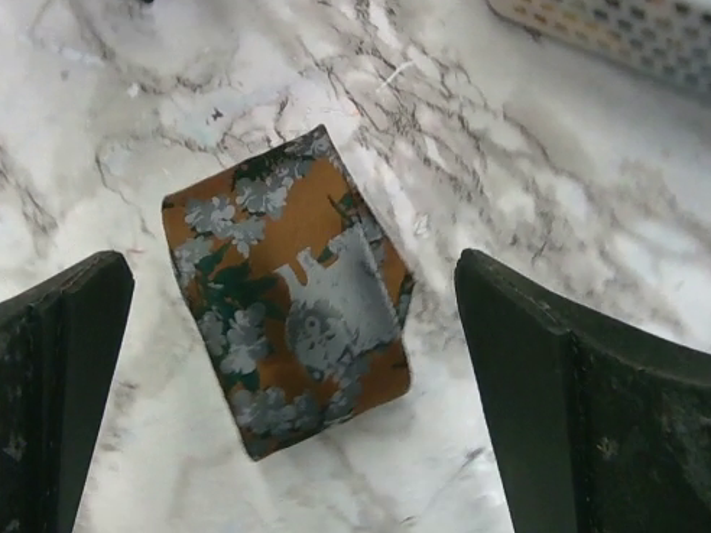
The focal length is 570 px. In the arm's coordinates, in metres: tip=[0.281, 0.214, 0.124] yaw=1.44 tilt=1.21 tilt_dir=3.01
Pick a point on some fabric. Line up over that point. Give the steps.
Fabric: pixel (295, 282)
Where the gripper would land: (294, 296)
Error right in the image ~ 0.000 m
Error up in the image ~ 0.004 m
Image right, in the arm's axes = (cos(yaw), sin(yaw)) = (cos(1.44), sin(1.44)) = (0.130, 0.991)
Image up, in the arm's axes = (-sin(yaw), cos(yaw)) = (-0.991, 0.130)
Move = error right * image right + error up * image up = 0.000 * (0.130, 0.991) + 0.004 * (-0.991, 0.130) = (-0.004, 0.001) m
New position = tip + move = (0.281, 0.214) + (-0.004, 0.001) = (0.277, 0.215) m
Length of the move = sqrt((-0.004)**2 + 0.001**2) = 0.004 m
Lined up already (within 0.02 m)? 0.004 < 0.02, so yes
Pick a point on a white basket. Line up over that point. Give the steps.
White basket: pixel (679, 15)
Where the gripper would land: (294, 296)
Error right in the image ~ 0.146 m
Error up in the image ~ 0.101 m
Image right, in the arm's axes = (cos(yaw), sin(yaw)) = (cos(1.44), sin(1.44)) = (0.130, 0.991)
Image up, in the arm's axes = (-sin(yaw), cos(yaw)) = (-0.991, 0.130)
Move = error right * image right + error up * image up = 0.146 * (0.130, 0.991) + 0.101 * (-0.991, 0.130) = (-0.081, 0.158) m
New position = tip + move = (0.281, 0.214) + (-0.081, 0.158) = (0.200, 0.372) m
Length of the move = sqrt((-0.081)**2 + 0.158**2) = 0.178 m
Lined up already (within 0.02 m)? 0.178 >= 0.02, so no
